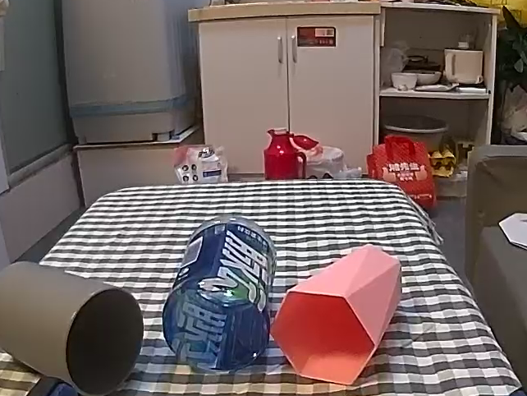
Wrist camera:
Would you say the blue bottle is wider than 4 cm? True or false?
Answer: true
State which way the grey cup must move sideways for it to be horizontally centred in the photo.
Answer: right
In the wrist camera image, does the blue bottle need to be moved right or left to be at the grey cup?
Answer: left
